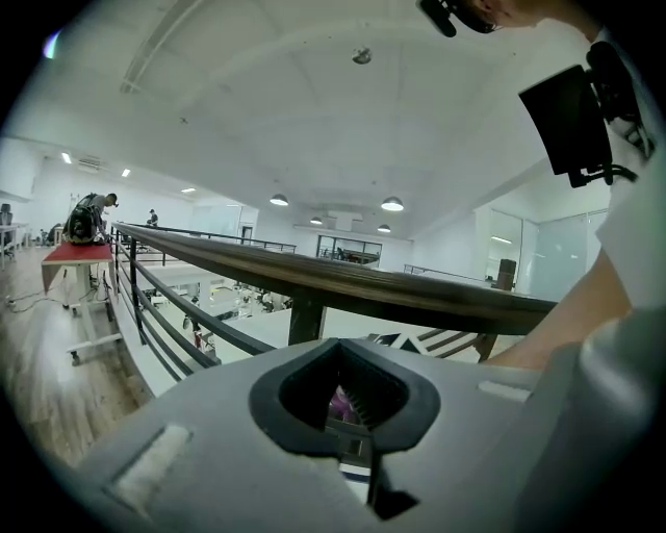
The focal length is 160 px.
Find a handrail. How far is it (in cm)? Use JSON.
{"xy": [354, 283], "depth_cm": 24.5}
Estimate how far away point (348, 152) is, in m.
3.42
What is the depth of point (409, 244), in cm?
702.1
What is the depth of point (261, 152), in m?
3.66
